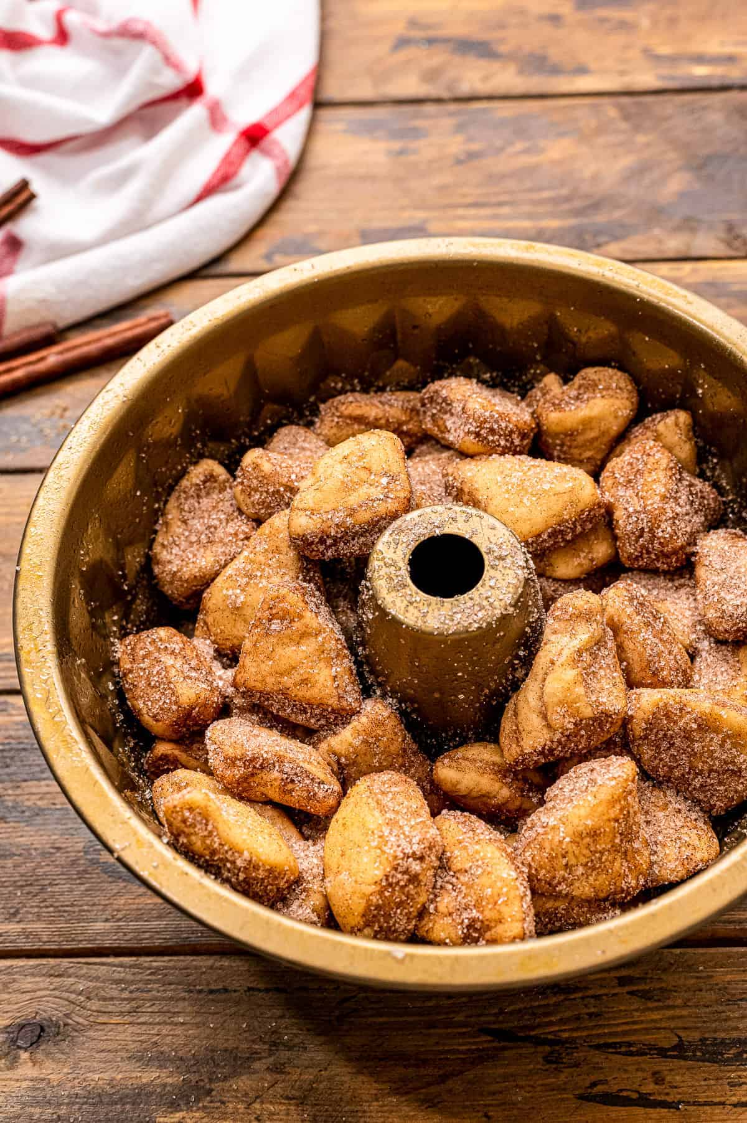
The camera depth at the point at <261, 711> is 54.6 centimeters.
Seen from the camera, the biscuit dough piece @ <565, 688> lies at a depth of 51.1 centimeters.
The 3D distance between the biscuit dough piece @ <565, 688> and the bundt pan center tube @ <451, 618> comes to 4.1 centimeters.
The z-distance from the camera to the point at <407, 815> is 50.2 centimeters.
